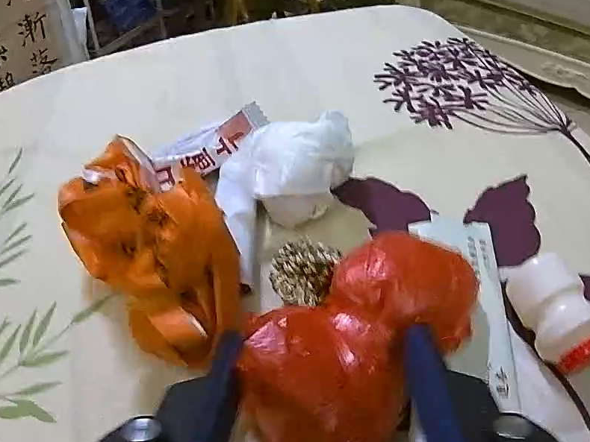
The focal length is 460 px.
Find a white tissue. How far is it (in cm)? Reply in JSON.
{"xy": [288, 167], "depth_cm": 16.9}
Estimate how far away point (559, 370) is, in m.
0.14
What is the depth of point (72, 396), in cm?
13.6
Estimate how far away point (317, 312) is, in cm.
11.6
